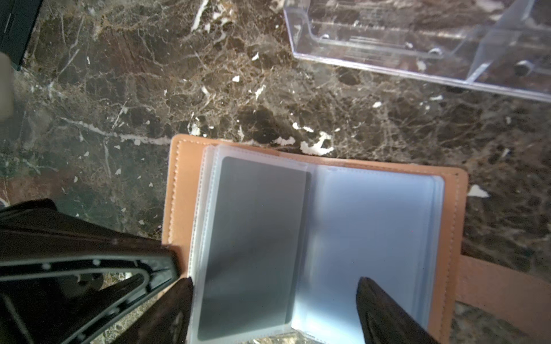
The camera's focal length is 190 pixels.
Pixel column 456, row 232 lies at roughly 100 millimetres from the camera.
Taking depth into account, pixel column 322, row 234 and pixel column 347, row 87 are 86 millimetres apart.
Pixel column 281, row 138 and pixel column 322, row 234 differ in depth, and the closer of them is pixel column 322, row 234.
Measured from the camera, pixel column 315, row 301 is 112 millimetres away.
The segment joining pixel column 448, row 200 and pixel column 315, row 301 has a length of 89 millimetres.
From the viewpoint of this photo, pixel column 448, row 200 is 102 millimetres away.
